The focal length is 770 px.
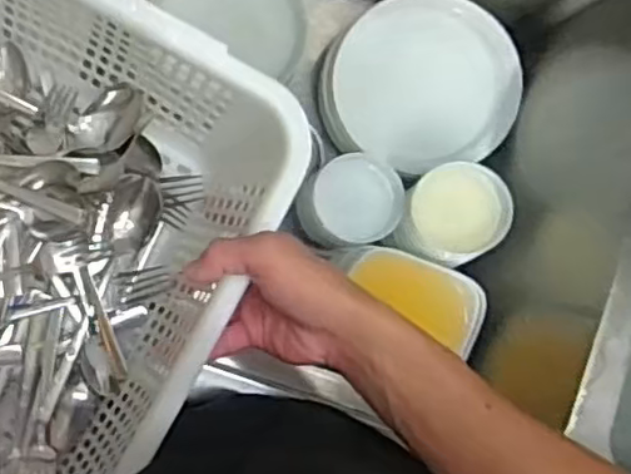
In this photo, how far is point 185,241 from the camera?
1.950 ft

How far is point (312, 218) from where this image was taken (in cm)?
94.6

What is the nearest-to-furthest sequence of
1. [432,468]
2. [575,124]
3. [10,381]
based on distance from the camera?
[432,468] < [10,381] < [575,124]

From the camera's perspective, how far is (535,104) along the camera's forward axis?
39.49 inches

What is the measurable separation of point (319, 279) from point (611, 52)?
55.2 centimetres

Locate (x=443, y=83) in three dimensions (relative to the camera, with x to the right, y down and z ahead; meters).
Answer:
(0.142, -0.186, 1.019)

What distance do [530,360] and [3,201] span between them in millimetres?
543

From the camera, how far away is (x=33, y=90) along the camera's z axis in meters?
0.570

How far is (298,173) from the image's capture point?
522 millimetres

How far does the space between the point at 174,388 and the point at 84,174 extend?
6.75 inches

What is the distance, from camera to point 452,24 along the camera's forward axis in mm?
1010

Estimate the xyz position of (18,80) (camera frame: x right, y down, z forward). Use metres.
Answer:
(-0.230, -0.123, 0.568)

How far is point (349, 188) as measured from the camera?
3.085ft

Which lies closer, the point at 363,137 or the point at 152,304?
the point at 152,304

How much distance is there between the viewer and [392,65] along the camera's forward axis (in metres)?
1.014

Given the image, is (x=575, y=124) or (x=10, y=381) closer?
(x=10, y=381)

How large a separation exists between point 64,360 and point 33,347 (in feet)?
0.088

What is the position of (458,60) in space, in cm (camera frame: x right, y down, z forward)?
(15.8, -21.1, 101.6)

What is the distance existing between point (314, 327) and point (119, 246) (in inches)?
6.92

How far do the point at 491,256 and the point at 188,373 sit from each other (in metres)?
0.535

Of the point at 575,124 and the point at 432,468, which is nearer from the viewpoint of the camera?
the point at 432,468

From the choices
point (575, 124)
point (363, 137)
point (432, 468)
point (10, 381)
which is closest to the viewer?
point (432, 468)

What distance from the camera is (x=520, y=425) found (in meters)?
0.475
